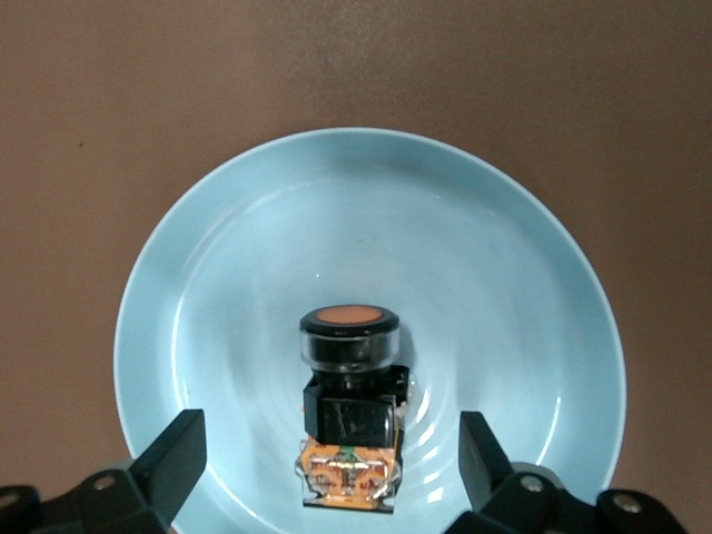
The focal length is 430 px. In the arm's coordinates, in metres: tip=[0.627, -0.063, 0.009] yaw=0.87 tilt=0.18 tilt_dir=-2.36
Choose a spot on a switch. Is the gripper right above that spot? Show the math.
Switch: at (348, 411)
Where the gripper would land: (332, 434)
Gap right in the image ≈ 0.010 m
Gap up in the image ≈ 0.018 m
Image right, in the arm's axes = (cos(yaw), sin(yaw)) = (cos(0.87), sin(0.87)) = (0.645, 0.764)
Image up, in the arm's axes = (-sin(yaw), cos(yaw)) = (-0.764, 0.645)
Move = gap right × image right + gap up × image up = 0.010 × (0.645, 0.764) + 0.018 × (-0.764, 0.645) = (-0.007, 0.019) m
Goal = tip + move = (0.627, -0.063) + (-0.007, 0.019) = (0.620, -0.044) m
Length of the move = √((-0.007)² + 0.019²) = 0.02025 m
Lined up (within 0.02 m)? 0.02025 ≥ 0.02, so no
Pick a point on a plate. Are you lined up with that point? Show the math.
Plate: at (223, 244)
Where the gripper would land: (332, 434)
Gap right in the image ≈ -0.043 m
Gap up in the image ≈ 0.074 m
Image right, in the arm's axes = (cos(yaw), sin(yaw)) = (cos(0.87), sin(0.87)) = (0.645, 0.764)
Image up, in the arm's axes = (-sin(yaw), cos(yaw)) = (-0.764, 0.645)
Move = gap right × image right + gap up × image up = -0.043 × (0.645, 0.764) + 0.074 × (-0.764, 0.645) = (-0.084, 0.015) m
Goal = tip + move = (0.627, -0.063) + (-0.084, 0.015) = (0.543, -0.048) m
Length of the move = √((-0.084)² + 0.015²) = 0.085 m
Lined up (within 0.02 m)? 0.085 ≥ 0.02, so no
